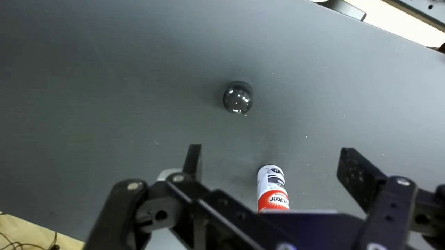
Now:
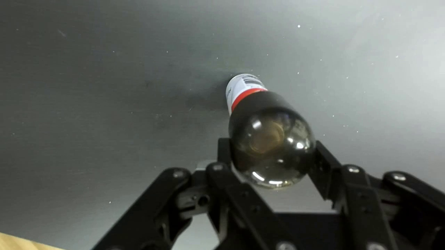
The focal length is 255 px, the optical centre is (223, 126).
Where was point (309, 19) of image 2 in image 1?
[314, 132]
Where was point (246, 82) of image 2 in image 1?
[269, 179]
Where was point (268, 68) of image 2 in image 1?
[287, 161]
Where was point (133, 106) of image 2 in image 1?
hidden
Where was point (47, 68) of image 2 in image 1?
[147, 160]
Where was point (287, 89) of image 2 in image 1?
[301, 174]
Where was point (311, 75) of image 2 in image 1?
[319, 166]
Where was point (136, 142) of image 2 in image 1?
hidden
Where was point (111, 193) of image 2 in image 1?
hidden
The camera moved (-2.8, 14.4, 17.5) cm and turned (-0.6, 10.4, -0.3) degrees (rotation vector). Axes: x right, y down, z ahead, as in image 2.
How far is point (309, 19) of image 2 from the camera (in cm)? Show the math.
Match in image 1: (314, 132)
Lens distortion: small
Without the rotation = (314, 132) rotated by (0.6, -10.4, 0.3) degrees = (264, 129)
Parallax in y = 129 − 19 = 110 px
Pixels from centre = 129 − 126 = 3 px
Depth = (focal length × move down − pixels from centre × move ahead) / parallax = (255 × 14.4 − 3 × 17.5) / 110 = (3672 − 52.5) / 110 = 3619.5 / 110 = 32.9 cm
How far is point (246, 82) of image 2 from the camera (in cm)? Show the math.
Match in image 1: (269, 179)
Lens distortion: small
Without the rotation = (269, 179) rotated by (0.6, -10.4, 0.3) degrees = (222, 176)
Parallax in y = 176 − 82 = 94 px
Pixels from centre = 176 − 126 = 50 px
Depth = (focal length × move down − pixels from centre × move ahead) / parallax = (255 × 14.4 − 50 × 17.5) / 94 = (3672 − 875) / 94 = 2797 / 94 = 29.8 cm
